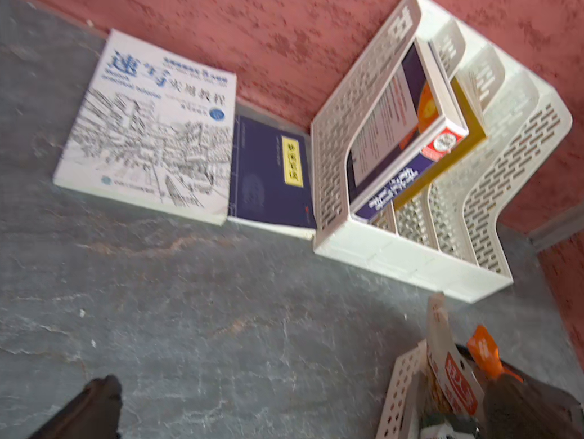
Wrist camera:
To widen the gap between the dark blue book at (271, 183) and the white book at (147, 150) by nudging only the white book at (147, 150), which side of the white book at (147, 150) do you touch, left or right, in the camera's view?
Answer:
right
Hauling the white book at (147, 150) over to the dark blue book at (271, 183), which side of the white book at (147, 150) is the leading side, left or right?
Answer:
right
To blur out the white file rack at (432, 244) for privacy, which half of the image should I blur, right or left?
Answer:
right
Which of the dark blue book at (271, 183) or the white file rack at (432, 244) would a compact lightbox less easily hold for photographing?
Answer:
the white file rack
